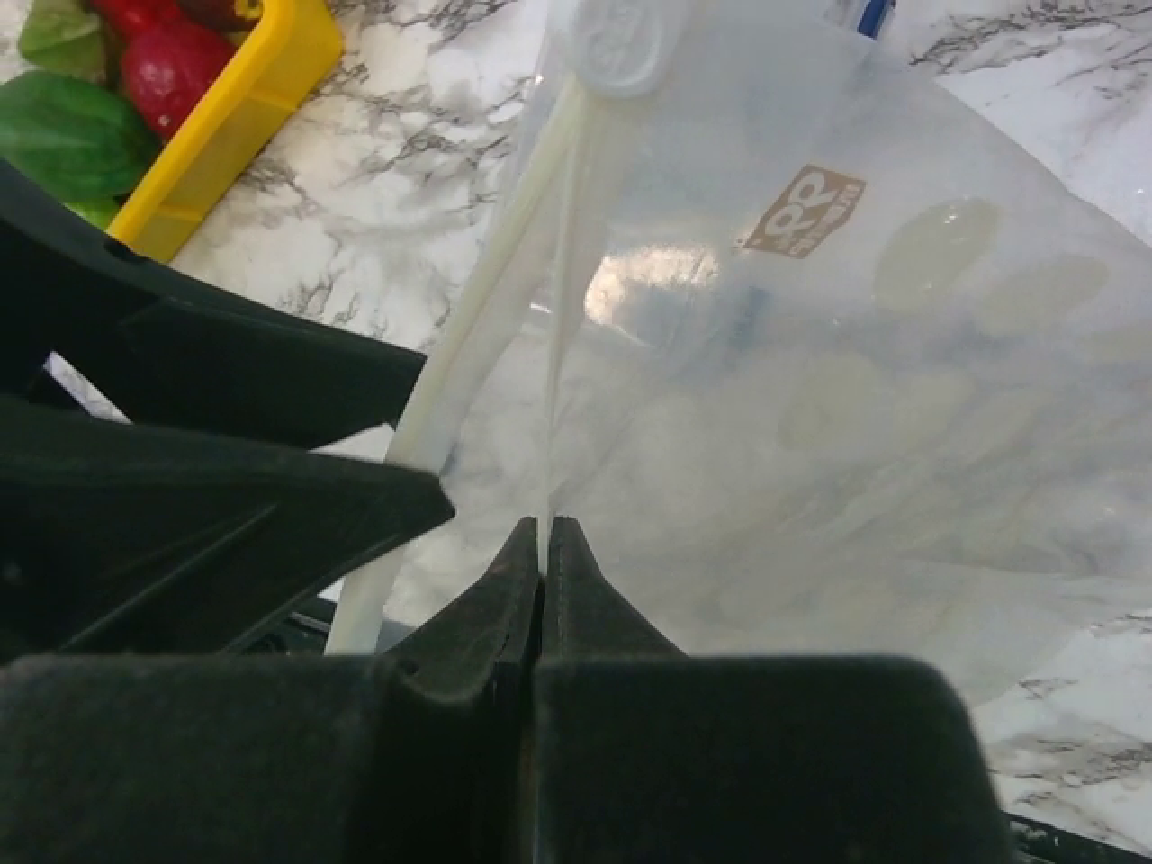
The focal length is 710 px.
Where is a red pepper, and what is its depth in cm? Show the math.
Pixel: (173, 62)
Endpoints: (131, 41), (203, 95)
Apparent span = √((203 - 131)² + (95 - 41)²) = 90 px
True span ≈ 5.3 cm
Distance = focal length · true span / apparent span = 710 · 5.3 / 90 = 41.8 cm
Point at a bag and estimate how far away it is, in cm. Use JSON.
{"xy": [794, 333], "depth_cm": 32.0}
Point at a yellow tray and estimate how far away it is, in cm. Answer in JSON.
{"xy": [294, 45], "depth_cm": 40.9}
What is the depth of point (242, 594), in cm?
15.0
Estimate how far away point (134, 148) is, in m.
0.448
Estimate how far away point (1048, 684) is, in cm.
29.0
